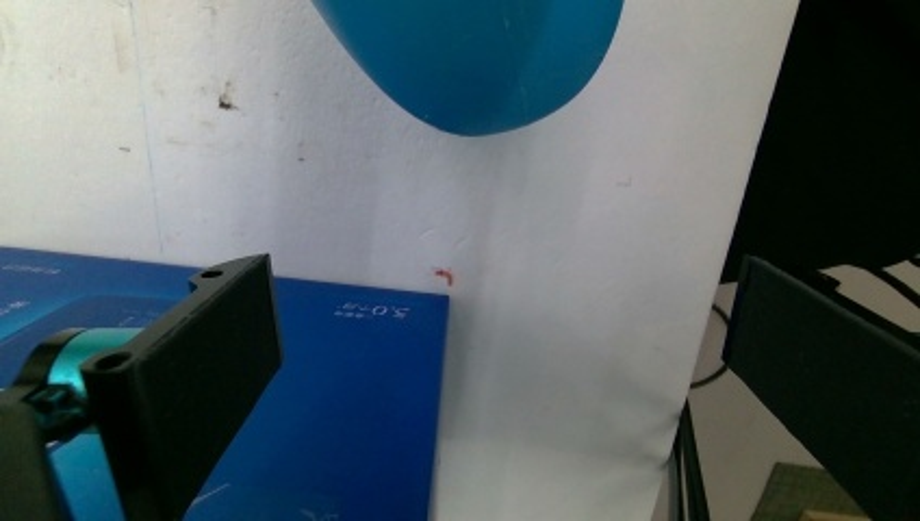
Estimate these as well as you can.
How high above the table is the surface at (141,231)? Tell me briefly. It's 0 millimetres up.
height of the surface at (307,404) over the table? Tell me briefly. Its height is 99 millimetres.
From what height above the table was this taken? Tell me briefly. It's 238 millimetres up.
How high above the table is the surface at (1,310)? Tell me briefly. Its height is 68 millimetres.
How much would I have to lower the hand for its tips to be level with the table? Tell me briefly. The drop is 132 millimetres.
